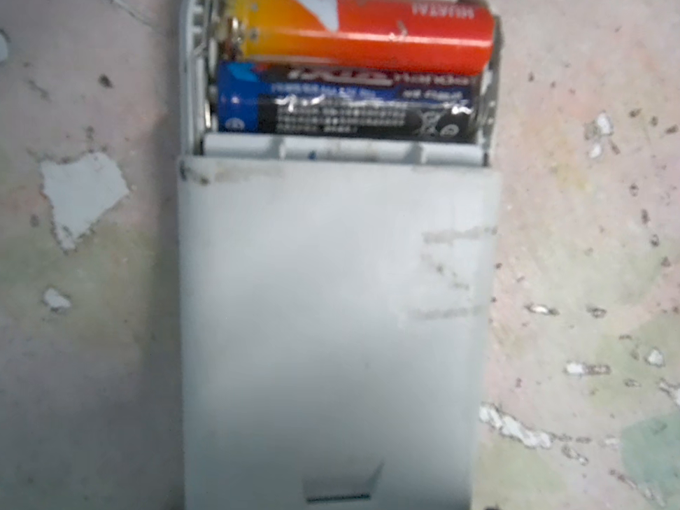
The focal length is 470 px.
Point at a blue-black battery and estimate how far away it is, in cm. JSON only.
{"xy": [269, 97], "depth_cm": 7.4}
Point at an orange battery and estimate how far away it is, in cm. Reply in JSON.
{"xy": [283, 24], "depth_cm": 7.1}
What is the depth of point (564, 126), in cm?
9.4
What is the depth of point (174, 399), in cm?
9.2
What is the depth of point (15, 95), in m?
0.080
